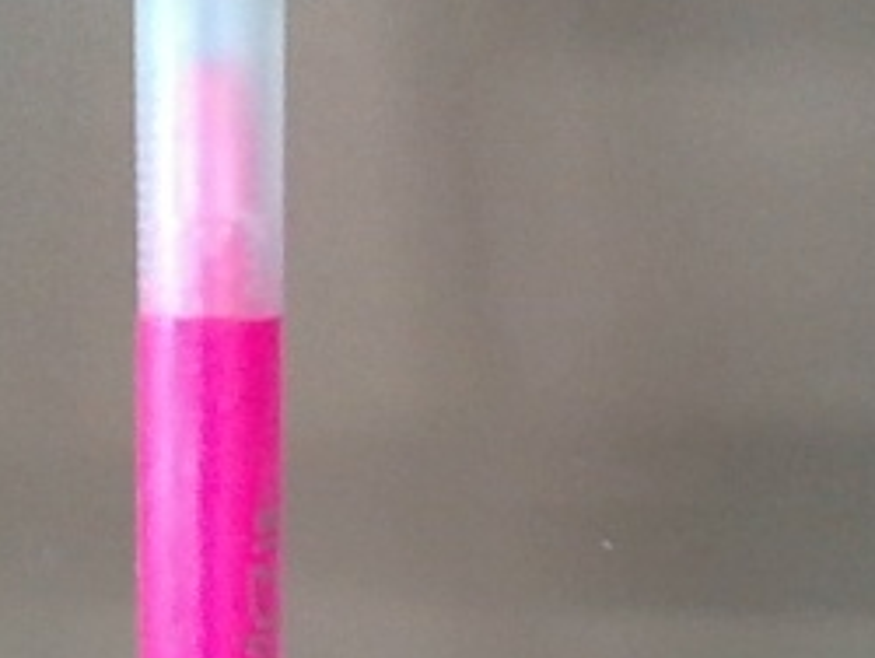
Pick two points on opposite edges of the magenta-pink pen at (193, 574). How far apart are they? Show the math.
Actual span ≈ 1.5 cm
Edge pixels: (138, 574), (278, 574)
Span in the image = 278 − 138 = 140 px
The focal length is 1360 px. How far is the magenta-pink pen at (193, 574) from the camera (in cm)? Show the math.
Depth = focal length × actual span ÷ span in the image = 1360 × 1.5 ÷ 140 = 14.6 cm
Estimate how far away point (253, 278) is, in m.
0.139
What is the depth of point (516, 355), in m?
0.229
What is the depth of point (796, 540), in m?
0.236
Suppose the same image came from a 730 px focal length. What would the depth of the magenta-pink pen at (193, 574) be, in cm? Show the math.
Depth = focal length × actual span ÷ span in the image = 730 × 1.5 ÷ 140 = 7.8 cm
